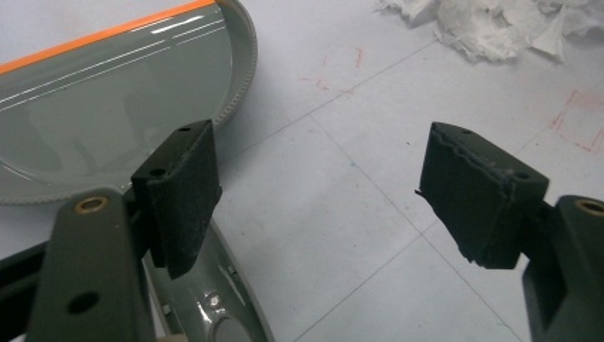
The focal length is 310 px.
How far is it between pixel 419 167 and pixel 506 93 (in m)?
0.09

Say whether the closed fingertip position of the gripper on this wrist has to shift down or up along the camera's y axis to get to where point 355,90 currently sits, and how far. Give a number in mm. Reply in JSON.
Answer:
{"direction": "up", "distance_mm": 47}

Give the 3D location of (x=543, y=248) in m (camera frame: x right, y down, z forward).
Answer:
(0.054, 0.017, 0.069)

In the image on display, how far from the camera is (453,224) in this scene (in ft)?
0.30

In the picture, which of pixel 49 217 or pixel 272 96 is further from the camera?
pixel 272 96

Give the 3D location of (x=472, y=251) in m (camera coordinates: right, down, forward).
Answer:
(0.047, 0.022, 0.085)

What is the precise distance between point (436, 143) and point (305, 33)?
0.523 ft

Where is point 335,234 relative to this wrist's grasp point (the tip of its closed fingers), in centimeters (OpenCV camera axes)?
(1.2, 3.6, 4.4)

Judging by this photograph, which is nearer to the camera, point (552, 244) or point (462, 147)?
point (552, 244)

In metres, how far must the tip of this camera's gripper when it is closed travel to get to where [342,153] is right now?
0.07

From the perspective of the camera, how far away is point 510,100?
0.637 ft

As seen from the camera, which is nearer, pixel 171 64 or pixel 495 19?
pixel 171 64

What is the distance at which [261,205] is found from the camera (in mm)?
158

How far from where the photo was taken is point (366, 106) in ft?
0.63

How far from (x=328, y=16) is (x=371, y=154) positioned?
124 mm

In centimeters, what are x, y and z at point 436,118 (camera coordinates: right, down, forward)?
(8.2, -3.2, 18.7)

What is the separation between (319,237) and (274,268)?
1.03 inches

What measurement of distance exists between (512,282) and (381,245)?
61 millimetres

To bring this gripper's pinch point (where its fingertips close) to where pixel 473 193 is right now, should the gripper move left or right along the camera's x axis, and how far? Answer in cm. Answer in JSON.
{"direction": "right", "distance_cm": 4.2}

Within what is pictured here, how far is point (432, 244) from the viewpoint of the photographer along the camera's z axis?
150mm

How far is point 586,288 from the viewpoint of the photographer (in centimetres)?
5.4

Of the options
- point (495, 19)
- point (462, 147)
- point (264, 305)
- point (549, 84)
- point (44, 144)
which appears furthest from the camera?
point (495, 19)

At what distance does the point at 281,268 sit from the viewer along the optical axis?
0.14 meters

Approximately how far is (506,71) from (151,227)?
23.2cm

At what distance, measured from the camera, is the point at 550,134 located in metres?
0.18

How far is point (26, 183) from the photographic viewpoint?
0.16 metres

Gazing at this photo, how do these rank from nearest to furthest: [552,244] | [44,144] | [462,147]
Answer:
[552,244] → [462,147] → [44,144]
